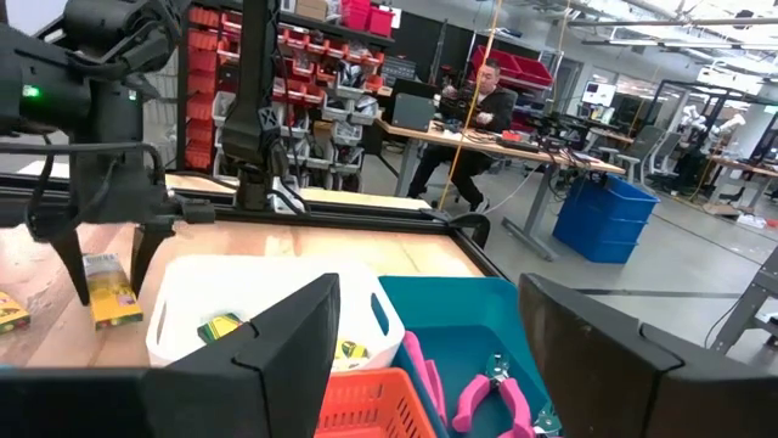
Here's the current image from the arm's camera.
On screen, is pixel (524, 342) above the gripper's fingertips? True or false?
false
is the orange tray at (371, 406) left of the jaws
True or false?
true
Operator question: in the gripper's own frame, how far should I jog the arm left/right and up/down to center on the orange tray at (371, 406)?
1.0 inches left, 7.9 inches down
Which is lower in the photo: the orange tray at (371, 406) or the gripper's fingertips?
the orange tray at (371, 406)
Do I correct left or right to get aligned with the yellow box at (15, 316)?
left
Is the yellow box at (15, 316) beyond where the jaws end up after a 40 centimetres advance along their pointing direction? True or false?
false
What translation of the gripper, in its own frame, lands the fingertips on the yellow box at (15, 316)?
13.6 inches left, 5.8 inches down, 7.8 inches forward
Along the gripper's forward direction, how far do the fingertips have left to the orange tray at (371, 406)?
about 6.0 inches
